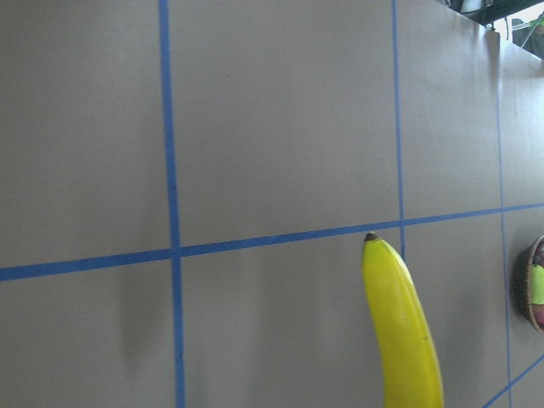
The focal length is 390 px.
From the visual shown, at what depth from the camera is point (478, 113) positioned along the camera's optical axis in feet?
2.716

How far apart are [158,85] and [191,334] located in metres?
0.249

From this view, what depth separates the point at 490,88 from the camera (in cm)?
87.4

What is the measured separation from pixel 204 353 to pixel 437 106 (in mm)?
590

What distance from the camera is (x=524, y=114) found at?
1001 millimetres

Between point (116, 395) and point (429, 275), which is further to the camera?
point (429, 275)

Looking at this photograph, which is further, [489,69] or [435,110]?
[489,69]

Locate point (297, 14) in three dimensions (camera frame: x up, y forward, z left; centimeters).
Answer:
(24.4, 50.5, -3.2)

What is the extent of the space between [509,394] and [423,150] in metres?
0.630

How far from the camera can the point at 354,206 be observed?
566 mm

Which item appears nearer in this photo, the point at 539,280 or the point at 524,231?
the point at 539,280

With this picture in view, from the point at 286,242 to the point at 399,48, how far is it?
0.395 meters

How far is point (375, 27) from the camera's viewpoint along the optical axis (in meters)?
0.610

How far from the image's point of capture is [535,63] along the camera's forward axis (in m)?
1.064

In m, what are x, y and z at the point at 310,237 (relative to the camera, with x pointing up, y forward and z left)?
(-0.041, 0.509, -0.050)

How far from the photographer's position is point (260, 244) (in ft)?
1.502

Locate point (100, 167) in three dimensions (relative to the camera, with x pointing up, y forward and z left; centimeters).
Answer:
(3.4, 34.8, 15.1)

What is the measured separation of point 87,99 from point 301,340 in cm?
36.0

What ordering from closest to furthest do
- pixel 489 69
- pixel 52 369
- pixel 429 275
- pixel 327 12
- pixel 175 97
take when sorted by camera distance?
pixel 52 369
pixel 175 97
pixel 327 12
pixel 429 275
pixel 489 69

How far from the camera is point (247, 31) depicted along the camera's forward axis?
0.455 meters

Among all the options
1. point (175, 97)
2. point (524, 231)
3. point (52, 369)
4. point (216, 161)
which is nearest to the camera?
point (52, 369)

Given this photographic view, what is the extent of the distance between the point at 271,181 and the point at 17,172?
0.257 m

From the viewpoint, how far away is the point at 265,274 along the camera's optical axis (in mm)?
461
